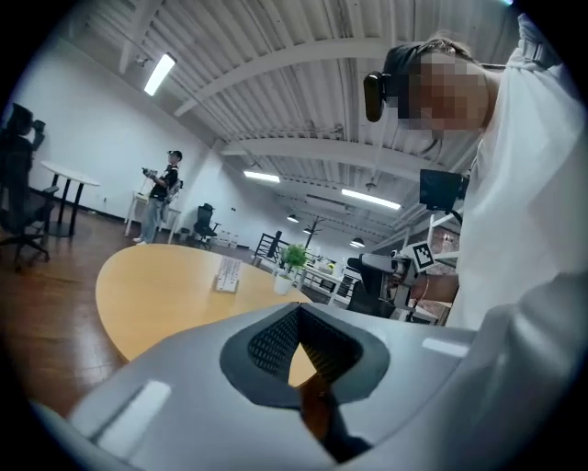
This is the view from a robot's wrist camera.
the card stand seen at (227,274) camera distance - 21.9 in
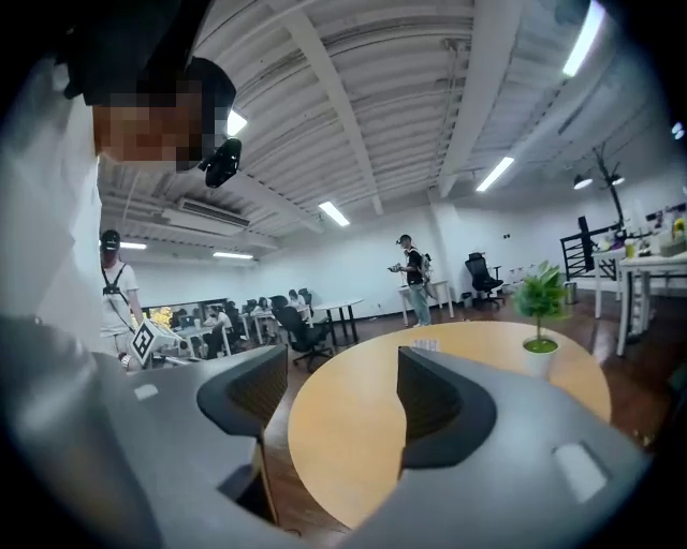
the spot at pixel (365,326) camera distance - 141.4 in
